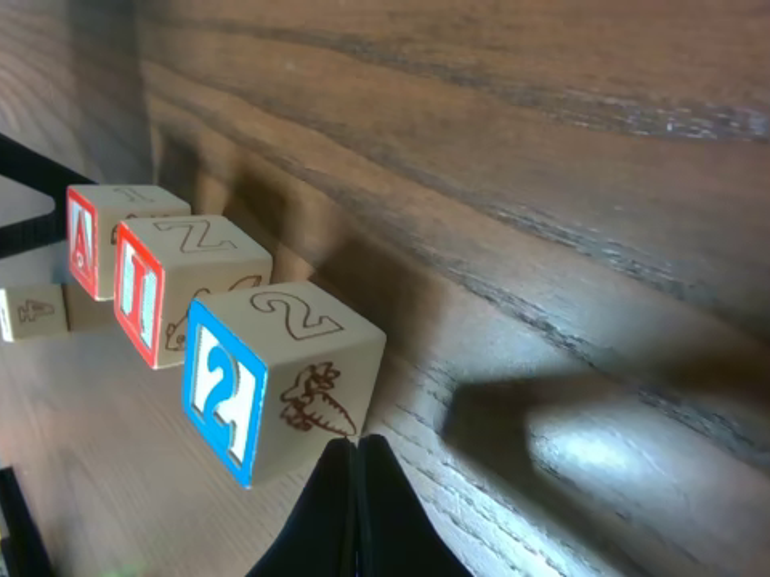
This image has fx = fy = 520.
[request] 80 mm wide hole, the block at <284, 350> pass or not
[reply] Yes.
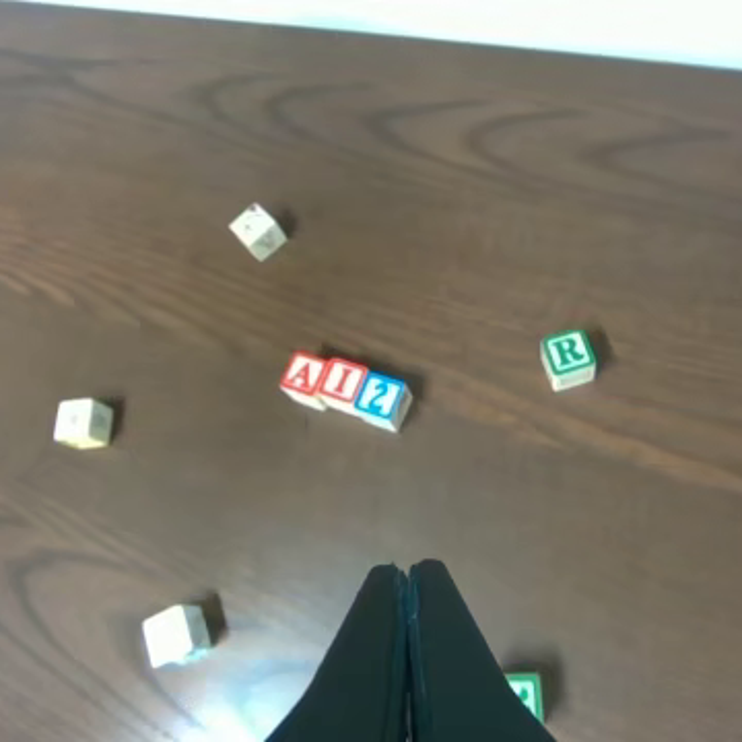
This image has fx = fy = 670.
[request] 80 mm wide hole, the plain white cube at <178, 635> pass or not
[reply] Yes.
